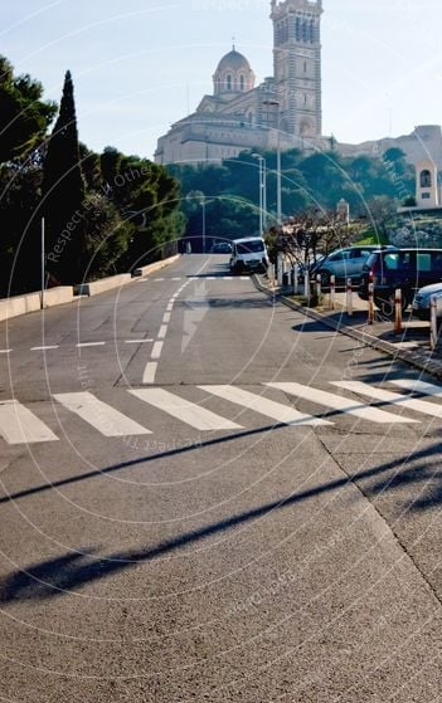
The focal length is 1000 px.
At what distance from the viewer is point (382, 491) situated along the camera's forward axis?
7833 mm

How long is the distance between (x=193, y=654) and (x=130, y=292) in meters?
40.3

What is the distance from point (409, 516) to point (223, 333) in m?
17.3

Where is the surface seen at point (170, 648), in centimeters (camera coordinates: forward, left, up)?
(464, 23, -138)

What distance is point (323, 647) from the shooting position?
460 centimetres

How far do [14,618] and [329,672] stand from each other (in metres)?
1.73

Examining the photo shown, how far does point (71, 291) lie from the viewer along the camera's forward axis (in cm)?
4294

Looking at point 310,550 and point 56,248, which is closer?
point 310,550

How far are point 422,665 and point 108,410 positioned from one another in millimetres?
8841

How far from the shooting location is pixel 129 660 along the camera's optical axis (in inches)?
177

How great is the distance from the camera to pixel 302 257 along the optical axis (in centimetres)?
4991

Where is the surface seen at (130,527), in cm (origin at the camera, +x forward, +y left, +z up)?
(688, 63, -122)

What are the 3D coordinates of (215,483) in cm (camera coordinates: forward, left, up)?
(825, 4, -109)

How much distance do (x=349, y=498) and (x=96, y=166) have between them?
51.5 meters

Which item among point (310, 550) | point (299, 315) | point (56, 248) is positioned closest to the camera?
point (310, 550)

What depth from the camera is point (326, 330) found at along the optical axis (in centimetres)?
2470

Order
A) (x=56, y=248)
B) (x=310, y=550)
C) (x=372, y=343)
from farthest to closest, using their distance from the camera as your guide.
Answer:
(x=56, y=248)
(x=372, y=343)
(x=310, y=550)

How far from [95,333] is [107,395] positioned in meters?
11.2

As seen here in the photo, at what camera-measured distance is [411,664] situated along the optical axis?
4.35 metres

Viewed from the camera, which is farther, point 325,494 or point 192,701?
point 325,494

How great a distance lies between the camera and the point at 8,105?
2899 centimetres

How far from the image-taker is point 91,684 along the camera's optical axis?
13.9 feet

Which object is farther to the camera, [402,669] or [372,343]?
[372,343]
